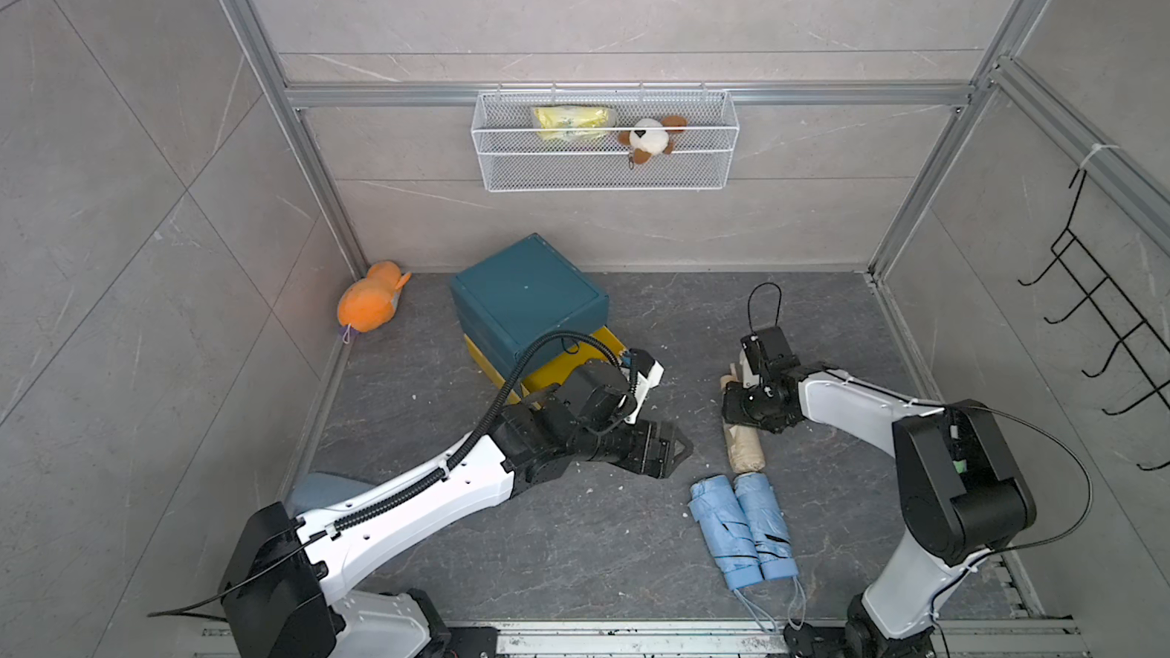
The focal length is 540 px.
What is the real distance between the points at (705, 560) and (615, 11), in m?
0.864
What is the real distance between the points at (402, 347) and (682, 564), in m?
0.672
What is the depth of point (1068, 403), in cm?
80.1
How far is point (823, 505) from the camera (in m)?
0.893
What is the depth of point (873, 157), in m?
1.060
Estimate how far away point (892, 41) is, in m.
0.885
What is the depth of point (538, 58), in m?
0.903
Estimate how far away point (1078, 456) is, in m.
0.772
